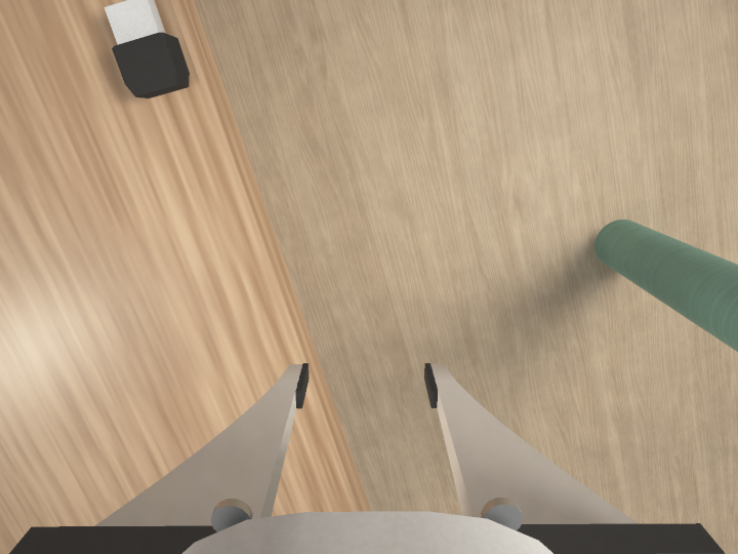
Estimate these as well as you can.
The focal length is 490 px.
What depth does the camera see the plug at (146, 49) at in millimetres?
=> 213 mm
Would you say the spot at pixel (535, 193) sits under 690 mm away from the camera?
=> No
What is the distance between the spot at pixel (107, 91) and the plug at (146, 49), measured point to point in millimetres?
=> 38 mm
